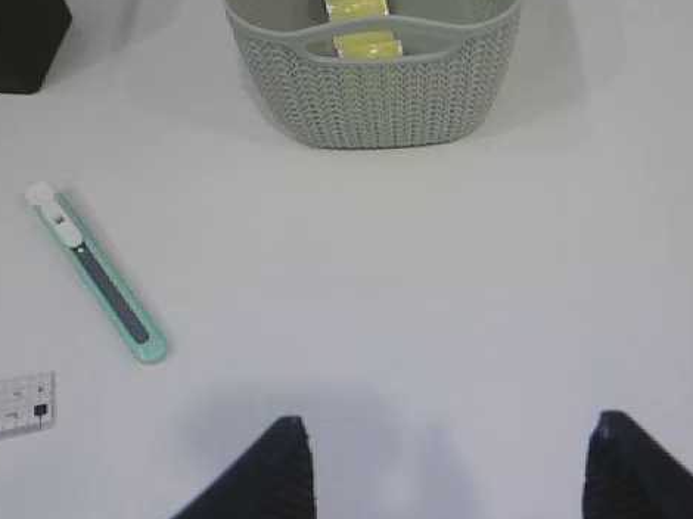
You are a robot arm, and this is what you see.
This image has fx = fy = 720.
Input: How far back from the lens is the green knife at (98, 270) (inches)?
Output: 14.2 inches.
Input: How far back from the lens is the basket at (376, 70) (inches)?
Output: 13.9 inches.
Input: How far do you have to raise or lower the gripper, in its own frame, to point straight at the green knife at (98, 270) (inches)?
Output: Down: 2.8 inches.
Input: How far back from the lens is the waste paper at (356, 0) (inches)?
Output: 18.2 inches.
